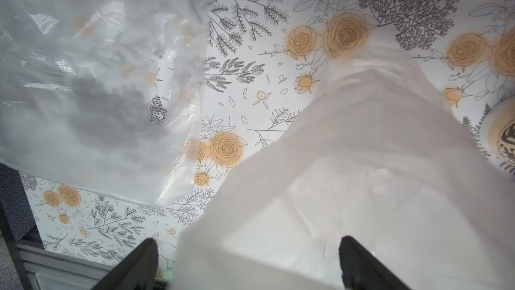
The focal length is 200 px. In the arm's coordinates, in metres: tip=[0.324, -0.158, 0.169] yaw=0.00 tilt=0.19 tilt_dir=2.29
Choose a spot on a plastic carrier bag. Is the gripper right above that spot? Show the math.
Plastic carrier bag: pixel (72, 27)
Spot straight below the gripper: (261, 133)
Gap right in the image ~ -0.227 m
Gap up in the image ~ 0.112 m
Image right, in the arm's axes = (cos(yaw), sin(yaw)) = (cos(0.00), sin(0.00)) = (1.000, 0.000)
Image up, in the arm's axes = (-sin(yaw), cos(yaw)) = (0.000, 1.000)
Move = gap right * image right + gap up * image up = -0.227 * (1.000, 0.000) + 0.112 * (0.000, 1.000) = (-0.227, 0.112) m
Target = tip + move = (0.324, -0.158) + (-0.227, 0.112) = (0.097, -0.046) m
Length of the move = sqrt((-0.227)**2 + 0.112**2) = 0.253 m
Lined up (within 0.02 m)? 0.253 >= 0.02, so no
